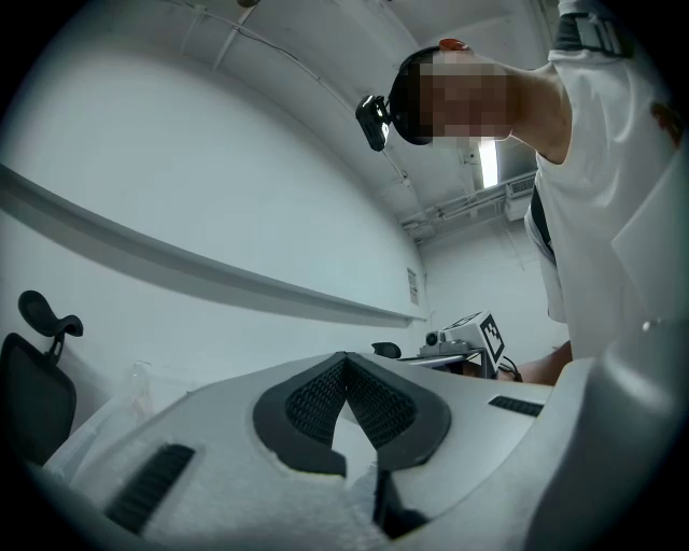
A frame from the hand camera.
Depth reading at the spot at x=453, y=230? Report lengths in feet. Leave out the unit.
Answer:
7.9
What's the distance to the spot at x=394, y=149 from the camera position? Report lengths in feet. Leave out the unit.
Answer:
5.2
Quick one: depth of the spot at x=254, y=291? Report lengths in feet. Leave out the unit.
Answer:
2.7
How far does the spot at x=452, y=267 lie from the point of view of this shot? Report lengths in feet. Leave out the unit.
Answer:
7.7
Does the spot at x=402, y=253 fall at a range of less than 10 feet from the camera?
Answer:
yes
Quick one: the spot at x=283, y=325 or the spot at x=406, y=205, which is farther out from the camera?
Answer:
spot at x=406, y=205
